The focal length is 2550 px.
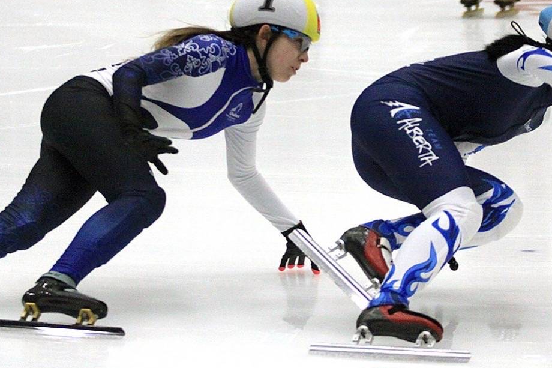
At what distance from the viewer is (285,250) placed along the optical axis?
26.8 feet

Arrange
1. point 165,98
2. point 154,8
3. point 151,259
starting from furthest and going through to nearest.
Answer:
point 154,8 → point 151,259 → point 165,98

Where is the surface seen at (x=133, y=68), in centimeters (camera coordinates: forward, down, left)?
(651, -29, 36)

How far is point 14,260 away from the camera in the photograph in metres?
8.10

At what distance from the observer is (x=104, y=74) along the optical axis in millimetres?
7172

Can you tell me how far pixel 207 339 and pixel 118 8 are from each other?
13491 mm

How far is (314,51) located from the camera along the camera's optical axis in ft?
53.7

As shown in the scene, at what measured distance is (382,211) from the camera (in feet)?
30.9

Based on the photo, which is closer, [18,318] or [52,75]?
[18,318]

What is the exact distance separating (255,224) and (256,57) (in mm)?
2301

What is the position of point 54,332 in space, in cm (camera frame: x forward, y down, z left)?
(654, 38, 57)

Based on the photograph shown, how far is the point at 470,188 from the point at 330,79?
782cm

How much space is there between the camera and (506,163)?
10870 millimetres

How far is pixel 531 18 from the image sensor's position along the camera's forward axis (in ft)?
60.3

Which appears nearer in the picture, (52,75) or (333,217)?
(333,217)

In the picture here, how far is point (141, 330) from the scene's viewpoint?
6.75 m

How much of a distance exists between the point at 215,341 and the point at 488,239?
1.20m

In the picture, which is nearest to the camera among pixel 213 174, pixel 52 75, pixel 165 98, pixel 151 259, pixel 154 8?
pixel 165 98

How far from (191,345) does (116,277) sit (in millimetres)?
1362

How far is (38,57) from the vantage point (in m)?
16.0

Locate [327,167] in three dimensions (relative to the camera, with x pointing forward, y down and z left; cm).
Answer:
(1061, -7, -21)

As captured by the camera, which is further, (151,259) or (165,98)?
(151,259)

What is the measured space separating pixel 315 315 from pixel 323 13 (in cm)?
1251
